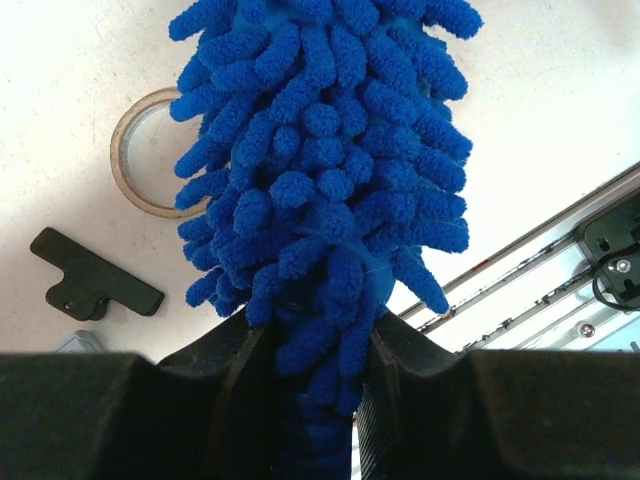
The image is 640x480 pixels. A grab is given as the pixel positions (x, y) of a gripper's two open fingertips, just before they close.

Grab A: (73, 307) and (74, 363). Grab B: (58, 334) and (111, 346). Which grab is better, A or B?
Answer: B

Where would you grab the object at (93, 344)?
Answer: [[55, 337], [113, 343]]

